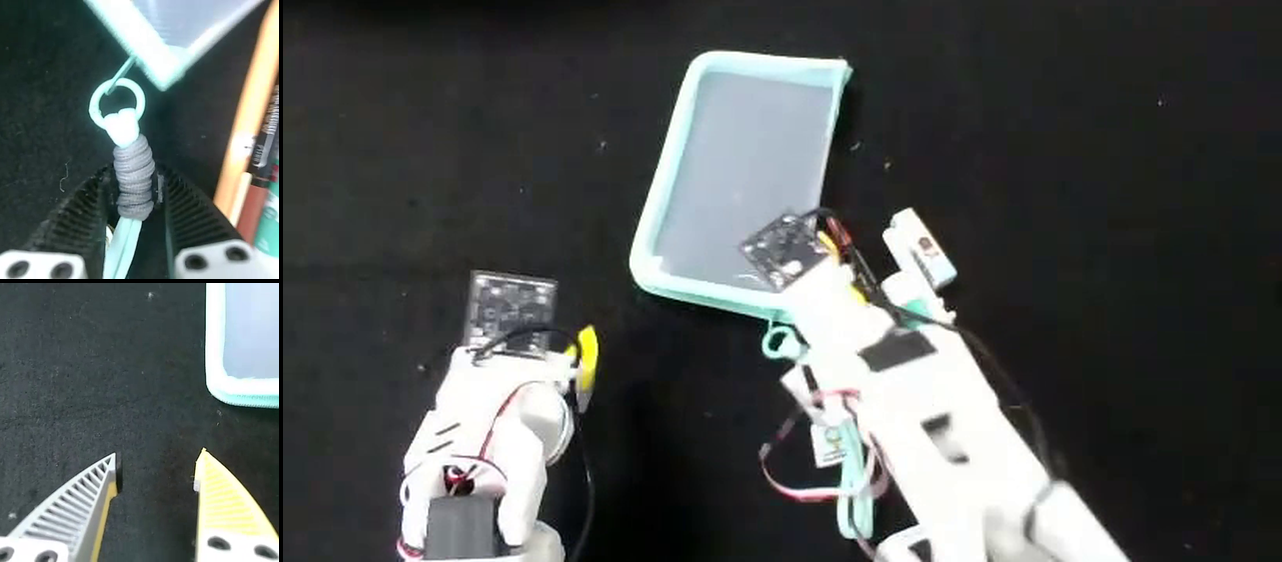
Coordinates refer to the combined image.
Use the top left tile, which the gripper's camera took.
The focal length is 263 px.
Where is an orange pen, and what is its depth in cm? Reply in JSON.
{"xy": [256, 116], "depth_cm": 12.7}
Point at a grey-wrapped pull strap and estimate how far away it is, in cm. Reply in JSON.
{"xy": [135, 168], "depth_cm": 12.0}
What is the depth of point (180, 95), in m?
0.13
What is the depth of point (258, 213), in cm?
13.3
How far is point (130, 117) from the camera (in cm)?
11.8
